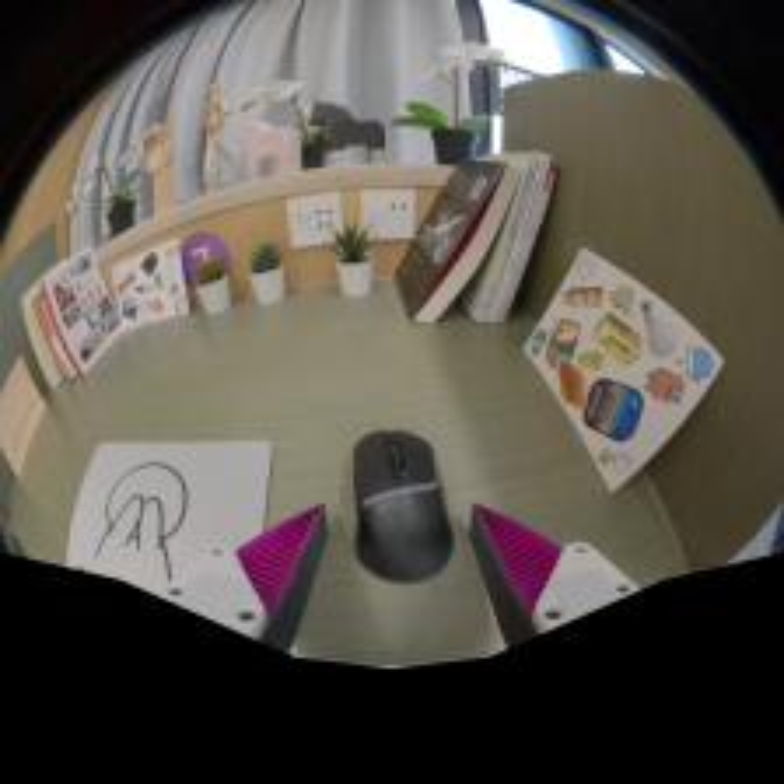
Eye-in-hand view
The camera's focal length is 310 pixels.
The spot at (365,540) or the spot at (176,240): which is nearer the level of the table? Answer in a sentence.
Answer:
Of the spot at (365,540) and the spot at (176,240), the spot at (365,540) is lower.
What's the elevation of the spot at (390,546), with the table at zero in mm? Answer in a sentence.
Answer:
Relative to the table, the height of the spot at (390,546) is 24 millimetres.
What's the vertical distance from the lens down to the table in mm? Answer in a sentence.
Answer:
The lens's height over the table is 196 millimetres.
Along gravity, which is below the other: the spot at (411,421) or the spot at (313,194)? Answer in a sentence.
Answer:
The one that's lower is the spot at (411,421).
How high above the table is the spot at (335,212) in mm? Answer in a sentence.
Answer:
Measured up from the table, the spot at (335,212) is at 127 millimetres.
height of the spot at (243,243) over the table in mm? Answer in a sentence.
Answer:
The spot at (243,243) is 98 millimetres above the table.
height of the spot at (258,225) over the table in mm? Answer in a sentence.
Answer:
Relative to the table, the height of the spot at (258,225) is 125 millimetres.
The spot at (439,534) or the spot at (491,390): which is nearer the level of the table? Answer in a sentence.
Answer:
Of the spot at (439,534) and the spot at (491,390), the spot at (491,390) is lower.
